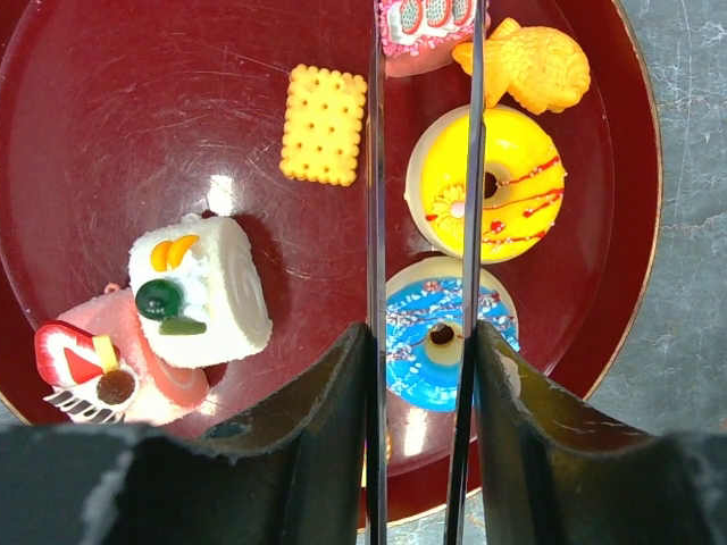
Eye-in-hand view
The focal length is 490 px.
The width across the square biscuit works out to 32 millimeters.
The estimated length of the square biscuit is 47 millimeters.
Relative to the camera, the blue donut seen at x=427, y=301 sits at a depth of 204 millimeters.
